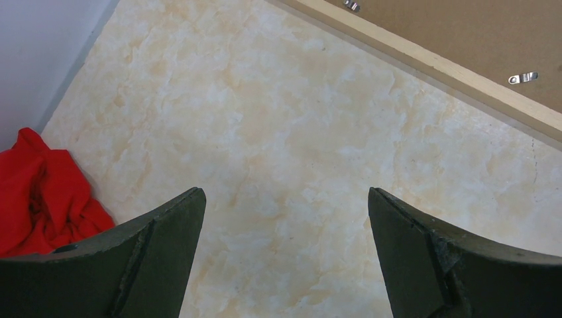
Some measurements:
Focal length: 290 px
Projected onto the approach axis, the distance from the fingertips to the plain brown cardboard backing board near [498, 36] comes to 21.2 centimeters.
The side offset from the fingertips to the plain brown cardboard backing board near [498, 36] works out to 22.5 centimeters to the right.
The fingertips would draw even with the small metal clip near [529, 76] after a forward move of 17.0 centimeters.
The side offset from the fingertips to the cloth near [53, 215] works out to 28.1 centimeters to the left.
